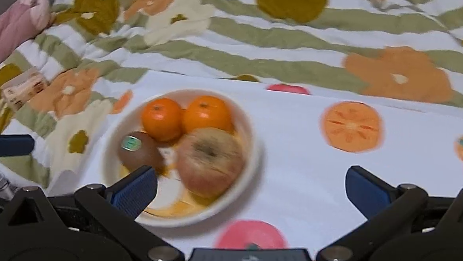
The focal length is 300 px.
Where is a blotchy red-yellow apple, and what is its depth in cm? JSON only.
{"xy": [209, 157], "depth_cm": 27.8}
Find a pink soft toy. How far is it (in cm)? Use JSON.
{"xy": [27, 16], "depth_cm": 82.1}
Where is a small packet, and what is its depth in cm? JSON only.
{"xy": [27, 84], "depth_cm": 72.7}
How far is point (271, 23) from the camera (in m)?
0.89
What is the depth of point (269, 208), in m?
0.30
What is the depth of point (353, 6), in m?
0.81
